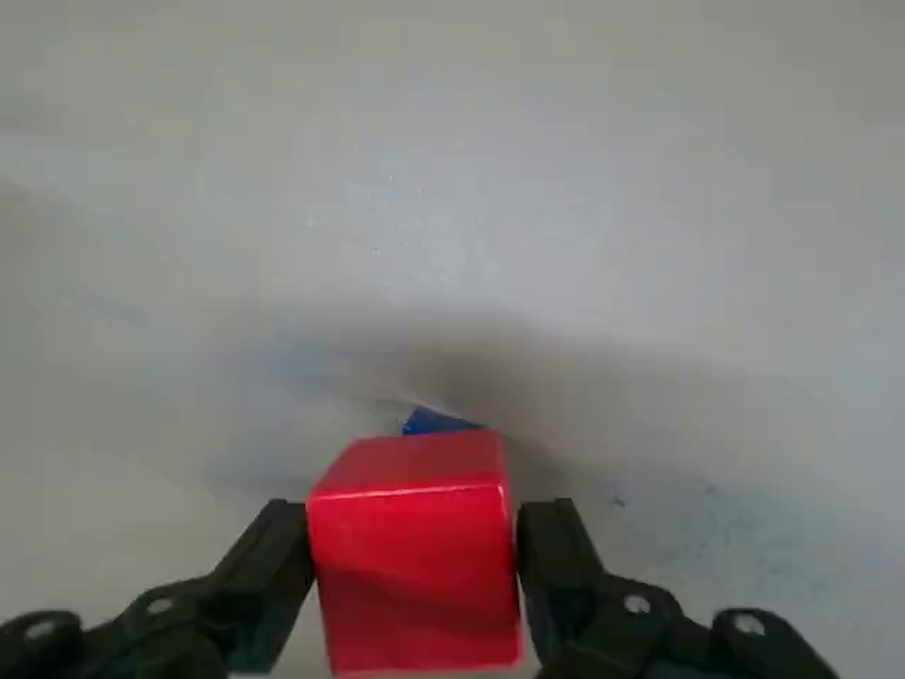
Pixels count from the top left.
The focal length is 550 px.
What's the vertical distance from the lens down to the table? Approx. 23.5 centimetres.
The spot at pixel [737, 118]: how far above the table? Approx. 0.0 centimetres.
